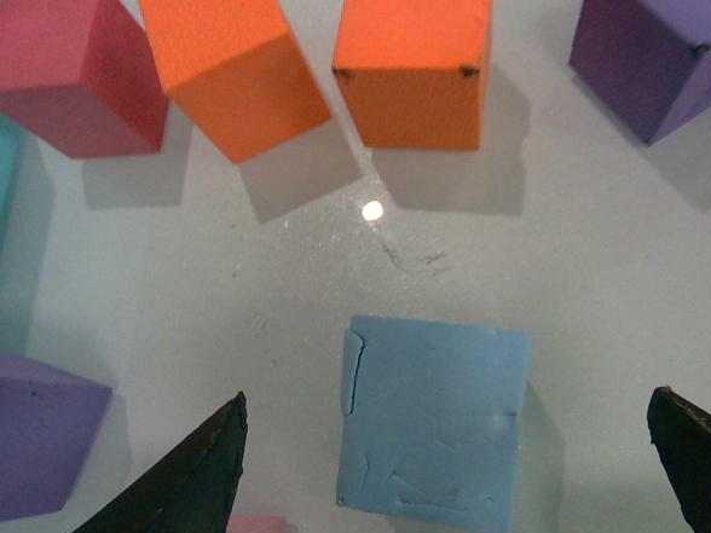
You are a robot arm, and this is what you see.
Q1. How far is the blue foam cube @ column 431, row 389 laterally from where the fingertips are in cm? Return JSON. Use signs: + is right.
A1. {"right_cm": 0.5}

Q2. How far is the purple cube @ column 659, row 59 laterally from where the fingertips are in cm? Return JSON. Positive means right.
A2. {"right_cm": 9.7}

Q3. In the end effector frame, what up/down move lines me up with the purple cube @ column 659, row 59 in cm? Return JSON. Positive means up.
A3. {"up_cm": 5.6}

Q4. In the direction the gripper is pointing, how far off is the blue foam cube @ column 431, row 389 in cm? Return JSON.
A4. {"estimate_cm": 3.7}

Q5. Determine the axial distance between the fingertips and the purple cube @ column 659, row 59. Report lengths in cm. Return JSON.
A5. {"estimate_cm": 13.2}

